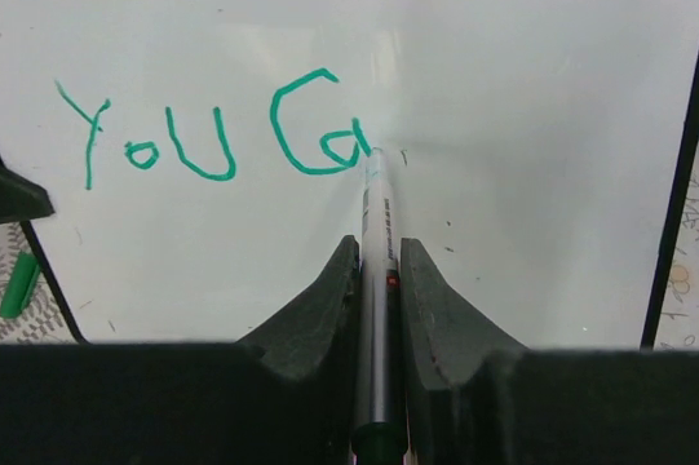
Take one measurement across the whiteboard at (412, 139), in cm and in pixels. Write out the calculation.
True size ~ 29.2 cm
Edge pixels: (0, 158), (697, 127)
Apparent size = sqrt((697 - 0)**2 + (158 - 127)**2) = 698 px
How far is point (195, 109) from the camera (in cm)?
22.6
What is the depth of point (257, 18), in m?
0.20
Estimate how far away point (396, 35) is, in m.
0.20
